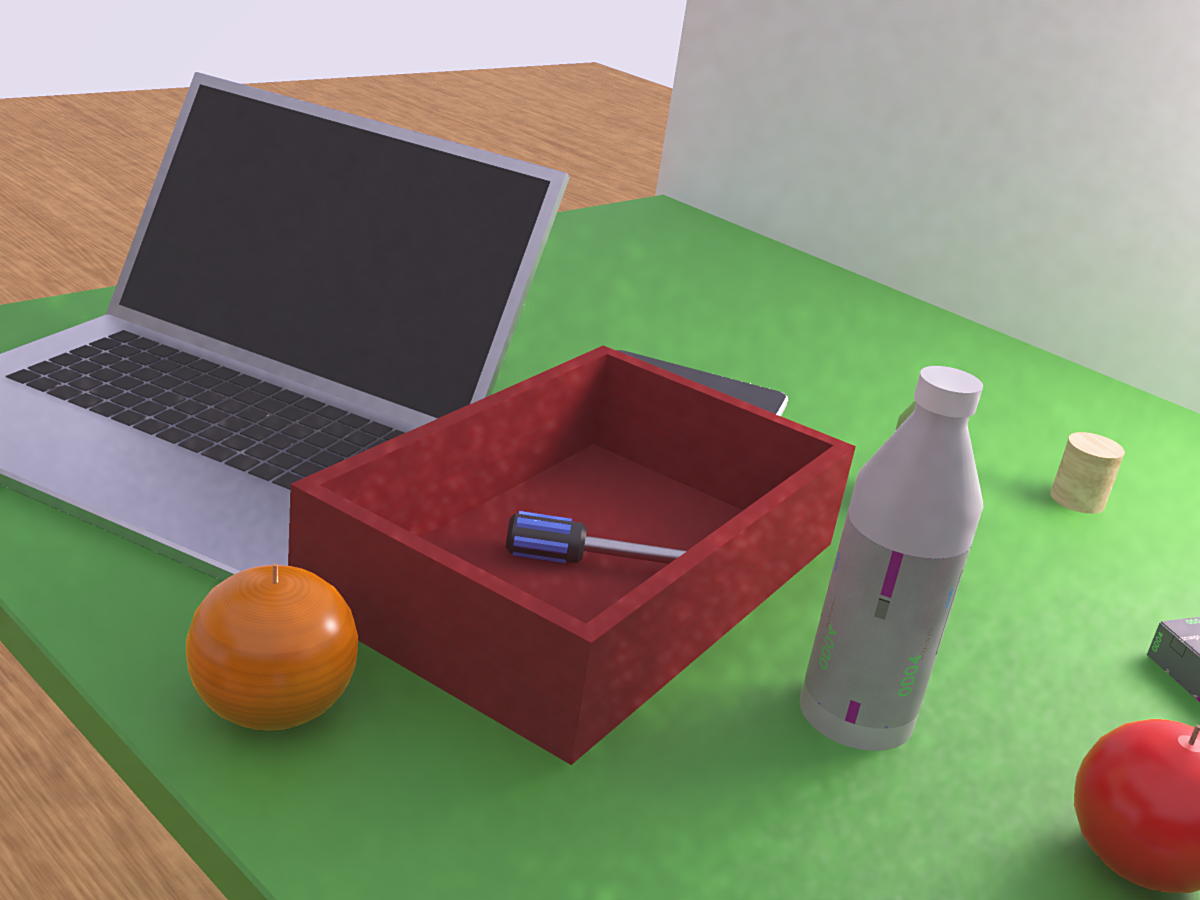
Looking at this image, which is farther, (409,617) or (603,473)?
(603,473)

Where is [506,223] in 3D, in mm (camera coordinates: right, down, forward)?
(-66, -159, 925)

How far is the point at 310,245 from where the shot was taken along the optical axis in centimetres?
97.2

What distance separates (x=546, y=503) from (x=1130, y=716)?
37.9 centimetres

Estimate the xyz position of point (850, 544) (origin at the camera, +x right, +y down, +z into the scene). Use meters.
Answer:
(0.126, 0.048, 0.662)

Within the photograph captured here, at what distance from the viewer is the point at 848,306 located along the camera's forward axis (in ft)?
4.283

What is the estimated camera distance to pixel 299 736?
0.644 meters

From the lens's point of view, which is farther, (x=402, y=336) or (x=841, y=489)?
(x=402, y=336)

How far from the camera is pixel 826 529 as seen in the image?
2.826ft

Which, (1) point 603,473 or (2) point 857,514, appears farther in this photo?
(1) point 603,473

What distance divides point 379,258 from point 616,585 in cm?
31.9

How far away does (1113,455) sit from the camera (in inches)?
37.74

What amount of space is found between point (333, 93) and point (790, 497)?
16.774 feet

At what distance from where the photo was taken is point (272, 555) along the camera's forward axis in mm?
758

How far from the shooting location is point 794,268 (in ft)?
4.552

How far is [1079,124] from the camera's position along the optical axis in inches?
47.01

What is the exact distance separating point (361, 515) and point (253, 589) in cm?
8.6
